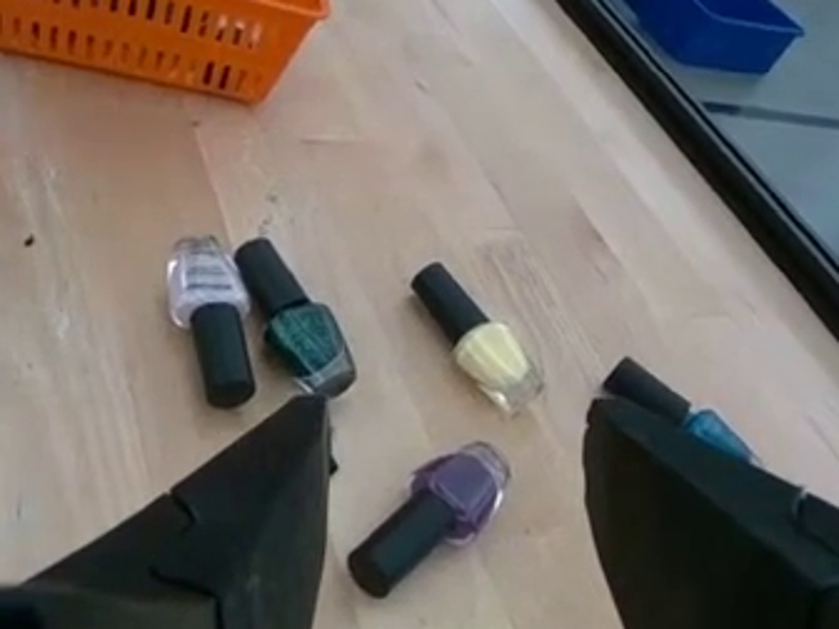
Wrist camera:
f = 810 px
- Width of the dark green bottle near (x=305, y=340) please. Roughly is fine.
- 2 cm
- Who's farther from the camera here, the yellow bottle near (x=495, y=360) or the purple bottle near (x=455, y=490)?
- the yellow bottle
